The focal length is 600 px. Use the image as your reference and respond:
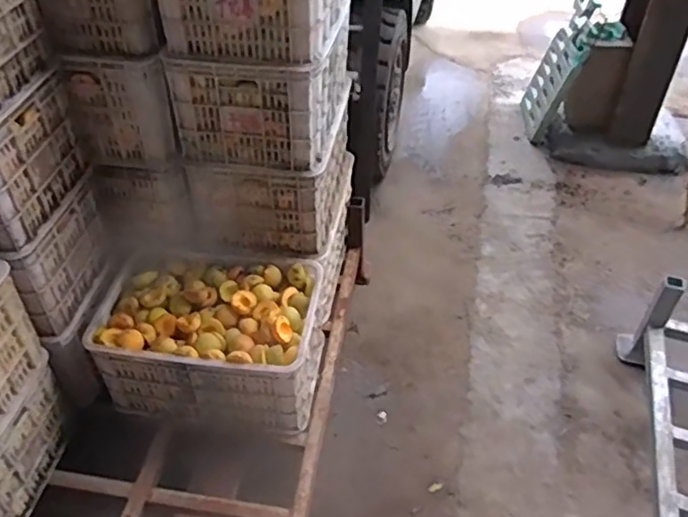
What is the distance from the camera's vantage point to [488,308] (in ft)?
6.266

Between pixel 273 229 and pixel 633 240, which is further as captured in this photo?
pixel 633 240

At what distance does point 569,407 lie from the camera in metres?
1.650

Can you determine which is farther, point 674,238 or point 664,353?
point 674,238

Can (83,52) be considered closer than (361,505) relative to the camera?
Yes

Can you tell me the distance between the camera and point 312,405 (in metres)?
1.515

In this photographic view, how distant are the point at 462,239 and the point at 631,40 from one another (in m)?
1.040

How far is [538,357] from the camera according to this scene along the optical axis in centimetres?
178.4

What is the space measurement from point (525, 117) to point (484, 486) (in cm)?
170.7

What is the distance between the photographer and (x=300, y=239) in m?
1.514

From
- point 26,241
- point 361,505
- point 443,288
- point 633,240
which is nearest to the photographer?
point 26,241

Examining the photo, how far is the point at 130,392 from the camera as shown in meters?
1.465

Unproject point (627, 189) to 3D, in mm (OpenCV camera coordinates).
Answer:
(1090, -270, 2385)

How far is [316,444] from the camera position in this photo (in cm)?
144.9

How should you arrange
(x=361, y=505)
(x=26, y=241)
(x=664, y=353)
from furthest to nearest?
(x=664, y=353) → (x=361, y=505) → (x=26, y=241)

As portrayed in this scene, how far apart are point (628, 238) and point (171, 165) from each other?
1.605 m

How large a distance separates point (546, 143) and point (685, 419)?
1.211 metres

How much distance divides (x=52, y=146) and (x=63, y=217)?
15.9 centimetres

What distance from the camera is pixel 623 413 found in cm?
174.6

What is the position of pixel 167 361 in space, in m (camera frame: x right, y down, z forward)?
(-0.398, 0.231, 1.346)

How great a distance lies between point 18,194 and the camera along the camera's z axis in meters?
1.156

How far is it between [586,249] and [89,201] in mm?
1612

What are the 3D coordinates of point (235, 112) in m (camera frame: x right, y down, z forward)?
(-0.239, -0.319, 1.301)
